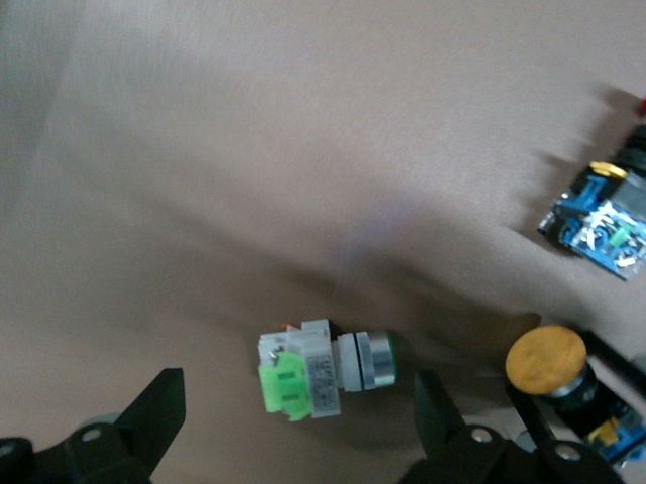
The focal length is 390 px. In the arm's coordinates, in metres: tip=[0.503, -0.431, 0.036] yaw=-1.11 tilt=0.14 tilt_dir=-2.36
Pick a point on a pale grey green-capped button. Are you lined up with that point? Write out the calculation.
Pale grey green-capped button: pixel (323, 371)
Going straight down, the gripper lands at: (302, 377)
Gap right in the picture ≈ 0.010 m
Gap up in the picture ≈ 0.003 m
Picture right, in the arm's axes = (cos(yaw), sin(yaw)) = (cos(-1.11), sin(-1.11)) = (0.445, -0.896)
Picture up, in the arm's axes = (-sin(yaw), cos(yaw)) = (0.896, 0.445)
Move = gap right × picture right + gap up × picture up = 0.010 × (0.445, -0.896) + 0.003 × (0.896, 0.445) = (0.007, -0.008) m
New position = tip + move = (0.503, -0.431) + (0.007, -0.008) = (0.510, -0.439) m
Distance to move = √(0.007² + (-0.008)²) = 0.011 m
Lined up (within 0.02 m)? 0.011 < 0.02, so yes
